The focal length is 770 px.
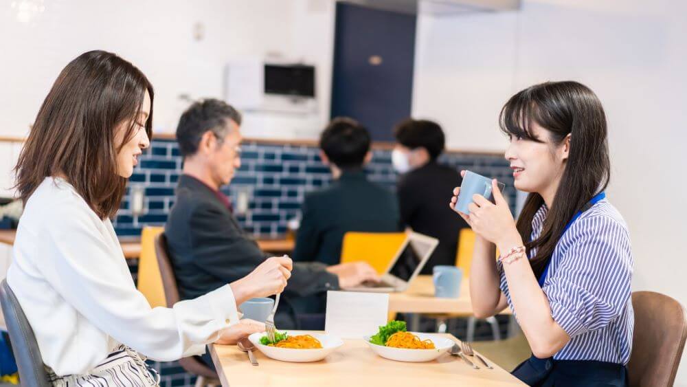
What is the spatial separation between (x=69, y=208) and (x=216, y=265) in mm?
1067

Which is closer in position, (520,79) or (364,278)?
(364,278)

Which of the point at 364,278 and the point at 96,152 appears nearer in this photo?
the point at 96,152

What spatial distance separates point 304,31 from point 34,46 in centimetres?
450

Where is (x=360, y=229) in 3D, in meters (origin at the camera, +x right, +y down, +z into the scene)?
(0.07, 0.16, 3.40)

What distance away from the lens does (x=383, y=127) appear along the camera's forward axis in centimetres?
642

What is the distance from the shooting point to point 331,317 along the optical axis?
1971 millimetres

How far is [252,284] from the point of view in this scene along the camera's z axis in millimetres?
1709

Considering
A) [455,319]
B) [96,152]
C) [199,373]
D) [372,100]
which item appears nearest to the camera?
[96,152]

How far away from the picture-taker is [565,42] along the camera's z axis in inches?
145

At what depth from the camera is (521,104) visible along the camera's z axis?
1.92m

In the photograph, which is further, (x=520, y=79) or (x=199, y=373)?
(x=520, y=79)

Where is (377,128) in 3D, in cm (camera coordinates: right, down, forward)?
(28, -54, 642)

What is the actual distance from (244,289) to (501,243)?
594mm

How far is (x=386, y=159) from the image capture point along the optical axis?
4.80 metres

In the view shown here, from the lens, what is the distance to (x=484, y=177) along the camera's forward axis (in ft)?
5.98

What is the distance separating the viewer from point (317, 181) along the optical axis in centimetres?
450

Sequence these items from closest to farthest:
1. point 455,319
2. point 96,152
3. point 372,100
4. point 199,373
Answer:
point 96,152 < point 199,373 < point 455,319 < point 372,100

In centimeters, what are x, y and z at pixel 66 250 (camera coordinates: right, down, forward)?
(-54, 11, 150)

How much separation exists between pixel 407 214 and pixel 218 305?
243 cm

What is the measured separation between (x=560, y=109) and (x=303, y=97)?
15.6 ft

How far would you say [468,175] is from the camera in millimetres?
1815

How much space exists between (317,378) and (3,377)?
4.01ft
